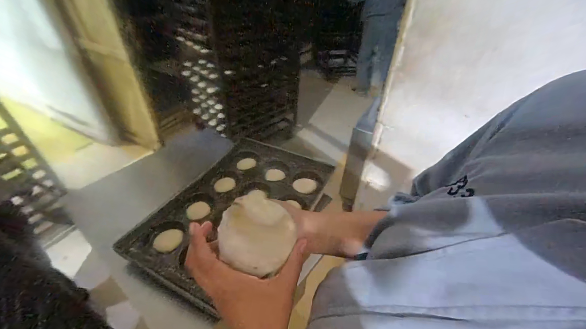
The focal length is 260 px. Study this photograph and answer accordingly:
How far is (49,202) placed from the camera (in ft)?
5.047

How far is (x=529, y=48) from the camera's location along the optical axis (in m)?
0.640

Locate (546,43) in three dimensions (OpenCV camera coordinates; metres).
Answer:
(0.616, -0.294, 0.622)

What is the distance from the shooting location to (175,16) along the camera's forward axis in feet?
4.779

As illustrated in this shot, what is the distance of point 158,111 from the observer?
209.5 cm

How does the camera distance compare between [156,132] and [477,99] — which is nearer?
[477,99]

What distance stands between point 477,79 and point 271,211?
76.7cm

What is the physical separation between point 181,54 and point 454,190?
1.892 metres

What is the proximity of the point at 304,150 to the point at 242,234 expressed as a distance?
76.97 inches

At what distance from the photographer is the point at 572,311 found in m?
0.122

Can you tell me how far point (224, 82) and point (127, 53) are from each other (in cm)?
62.1

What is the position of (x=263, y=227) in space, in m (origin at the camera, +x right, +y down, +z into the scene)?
(-0.032, 0.068, 0.278)

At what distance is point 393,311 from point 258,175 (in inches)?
27.81

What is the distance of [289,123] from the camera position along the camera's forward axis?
93.24 inches

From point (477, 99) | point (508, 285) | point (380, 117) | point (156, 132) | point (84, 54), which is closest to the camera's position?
point (508, 285)

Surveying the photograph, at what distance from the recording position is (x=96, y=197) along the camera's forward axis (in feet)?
2.563

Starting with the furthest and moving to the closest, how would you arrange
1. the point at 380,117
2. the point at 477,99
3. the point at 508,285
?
the point at 380,117 > the point at 477,99 > the point at 508,285

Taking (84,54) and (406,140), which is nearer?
(406,140)

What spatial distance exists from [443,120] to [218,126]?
62.20 inches

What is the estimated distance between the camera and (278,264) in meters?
0.285

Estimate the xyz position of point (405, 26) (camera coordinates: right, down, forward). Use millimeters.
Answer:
(311, -381, 710)

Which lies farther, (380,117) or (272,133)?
(272,133)

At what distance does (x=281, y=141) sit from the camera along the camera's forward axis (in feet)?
7.513
